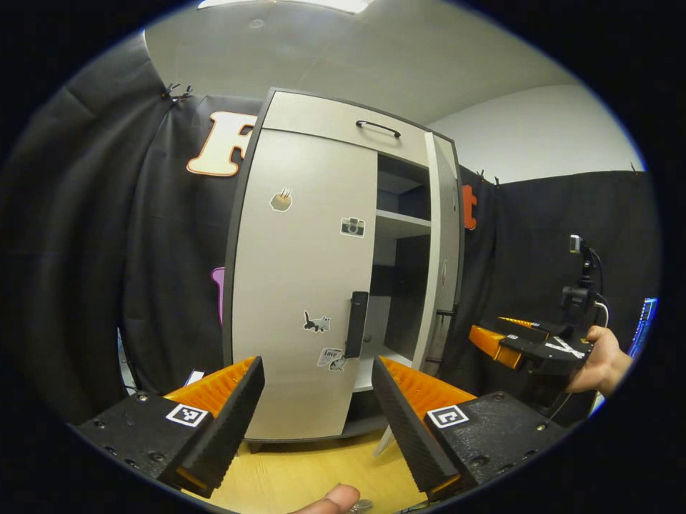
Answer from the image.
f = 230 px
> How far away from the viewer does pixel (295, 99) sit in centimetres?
39.0
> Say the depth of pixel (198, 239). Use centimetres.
61.7
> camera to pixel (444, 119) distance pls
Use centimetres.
179.1
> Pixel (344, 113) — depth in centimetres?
42.4
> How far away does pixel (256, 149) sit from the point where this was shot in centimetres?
35.9
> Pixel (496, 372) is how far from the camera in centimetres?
85.2
